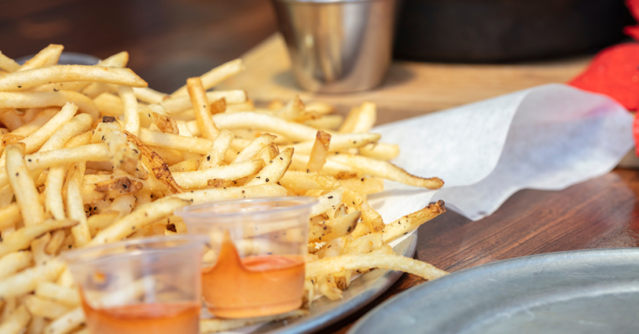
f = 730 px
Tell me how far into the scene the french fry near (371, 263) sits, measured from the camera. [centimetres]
33.8 cm
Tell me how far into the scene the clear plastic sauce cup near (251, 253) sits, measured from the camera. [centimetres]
31.9 cm
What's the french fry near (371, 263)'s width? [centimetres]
0.7 cm
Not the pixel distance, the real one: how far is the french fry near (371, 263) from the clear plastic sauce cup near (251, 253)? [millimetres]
58 mm
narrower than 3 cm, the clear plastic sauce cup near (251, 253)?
no
